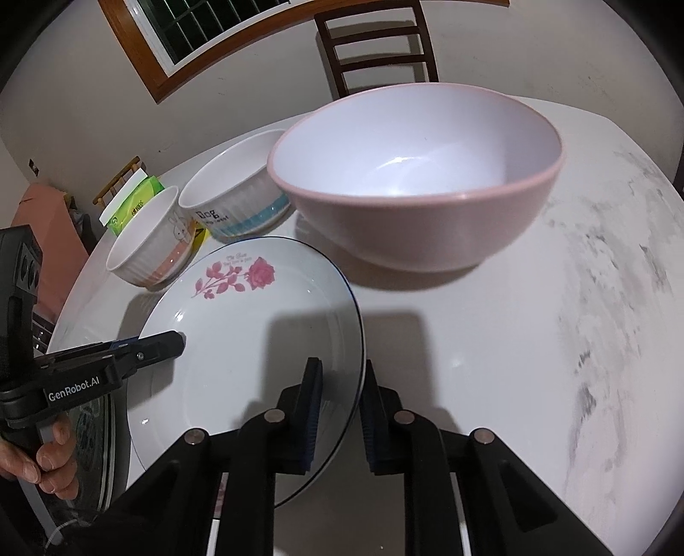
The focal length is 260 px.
Operator: How far does the camera sit from the big pink plastic-looking bowl at (419, 180)? I need it in cm.
Robot: 17.3cm
Operator: How far does the camera sit from the spot at pixel (336, 111)? I need it in cm.
Robot: 14.6cm
Operator: How far does the camera sit from the pale marbled round table at (535, 364)? I need it in cm.
Robot: 10.2cm
Operator: How far does the camera sit from the spot at pixel (221, 386)? I need it in cm.
Robot: 15.0cm
